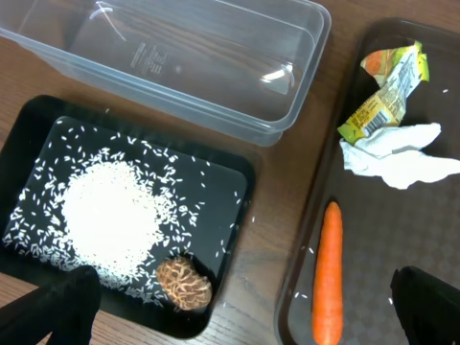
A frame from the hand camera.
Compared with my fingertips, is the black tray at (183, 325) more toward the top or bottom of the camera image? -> Bottom.
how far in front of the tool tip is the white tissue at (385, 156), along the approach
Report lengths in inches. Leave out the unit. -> 9.1
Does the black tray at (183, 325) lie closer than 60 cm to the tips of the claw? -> Yes.
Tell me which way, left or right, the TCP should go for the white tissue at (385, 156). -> right
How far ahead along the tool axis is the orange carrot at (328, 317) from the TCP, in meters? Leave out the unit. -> 0.137
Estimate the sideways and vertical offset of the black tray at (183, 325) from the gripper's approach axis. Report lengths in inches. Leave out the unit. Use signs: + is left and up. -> [2.6, -8.3]
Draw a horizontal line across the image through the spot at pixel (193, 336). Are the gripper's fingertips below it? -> No.
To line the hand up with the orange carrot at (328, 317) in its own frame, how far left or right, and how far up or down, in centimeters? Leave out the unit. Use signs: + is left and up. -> [-7.7, -18.6]
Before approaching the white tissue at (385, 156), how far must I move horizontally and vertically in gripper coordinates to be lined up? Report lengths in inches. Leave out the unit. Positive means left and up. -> [-5.7, -2.2]
